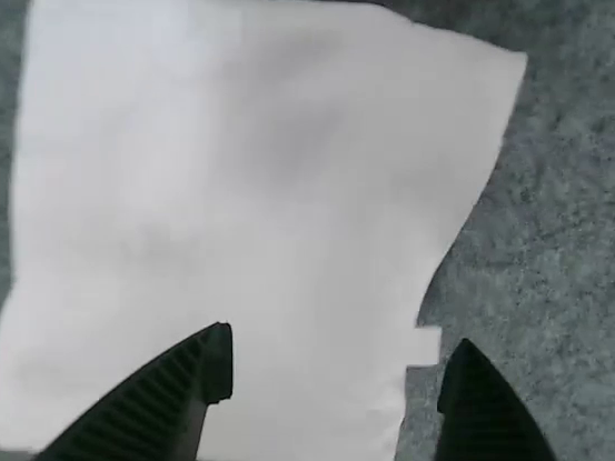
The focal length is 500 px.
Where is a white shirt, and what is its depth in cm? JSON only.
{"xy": [237, 212], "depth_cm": 17.7}
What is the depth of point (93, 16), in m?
0.158
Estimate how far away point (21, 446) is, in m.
0.204
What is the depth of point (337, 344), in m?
0.194
